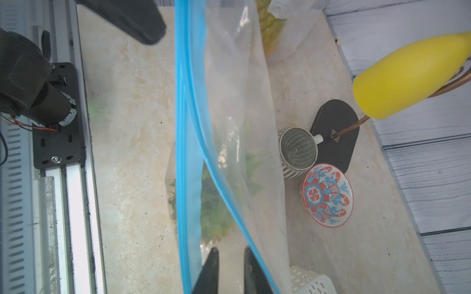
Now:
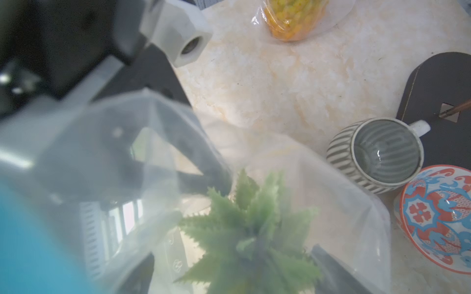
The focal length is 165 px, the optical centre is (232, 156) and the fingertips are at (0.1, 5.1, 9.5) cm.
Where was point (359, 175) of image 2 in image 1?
[282, 161]
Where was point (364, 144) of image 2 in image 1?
[289, 145]
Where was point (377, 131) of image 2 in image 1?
[296, 138]
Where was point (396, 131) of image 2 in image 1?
[306, 139]
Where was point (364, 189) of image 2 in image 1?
[284, 173]
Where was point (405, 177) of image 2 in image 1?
[307, 166]
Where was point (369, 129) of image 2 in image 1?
[291, 134]
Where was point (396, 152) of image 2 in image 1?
[305, 153]
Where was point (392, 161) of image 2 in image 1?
[302, 159]
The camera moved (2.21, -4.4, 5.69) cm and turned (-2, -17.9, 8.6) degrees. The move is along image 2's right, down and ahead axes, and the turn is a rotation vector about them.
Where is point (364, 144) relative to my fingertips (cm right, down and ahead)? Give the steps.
Same point in image 1: (289, 145)
Lens distortion: small
Without the rotation = (289, 145) rotated by (2, 17.9, -8.6) degrees = (353, 122)
Shift in y = 122 − 144 = -22 px
Pixels from centre = 122 − 156 = -34 px
Depth = (focal length × move down − pixels from centre × move ahead) / shift = (165 × (-4.4) − (-34) × 5.69) / (-22) = (-726 − (-193.46)) / (-22) = -532.54 / (-22) = 24.2 cm
Right of the camera = (x − centre x) × depth / focal length = (364 − 232) × 24.2 / 165 = 19.4 cm
Down from the camera = (y − centre y) × depth / focal length = (144 − 156) × 24.2 / 165 = -1.8 cm
Offset = (right, down, depth) − fingertips = (19.4, -1.8, 24.2) − (0.1, 5.1, 9.5) = (19.3, -6.9, 14.7) cm
Between the fingers? no
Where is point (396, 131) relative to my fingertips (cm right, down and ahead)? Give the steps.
Same point in image 1: (306, 139)
Lens distortion: small
Without the rotation = (306, 139) rotated by (2, 17.9, -8.6) degrees = (376, 111)
Shift in x = 376 − 396 = -20 px
Pixels from centre = 376 − 232 = 144 px
Depth = (focal length × move right − pixels from centre × move ahead) / shift = (165 × 2.21 − 144 × 5.69) / (-20) = (364.65 − 819.36) / (-20) = -454.71 / (-20) = 22.7 cm
Right of the camera ≈ 22.6 cm
Down from the camera ≈ -3.2 cm
Offset = (right, down, depth) − fingertips = (22.6, -3.2, 22.7) − (0.1, 5.1, 9.5) = (22.5, -8.3, 13.2) cm
Between the fingers? no
